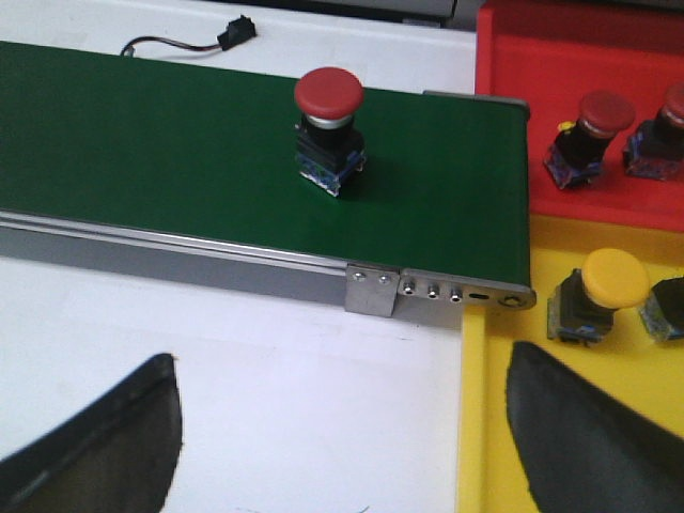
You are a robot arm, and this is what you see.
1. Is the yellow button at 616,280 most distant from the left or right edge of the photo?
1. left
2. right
1. left
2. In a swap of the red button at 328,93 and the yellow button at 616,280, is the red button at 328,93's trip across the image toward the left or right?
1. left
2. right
2. right
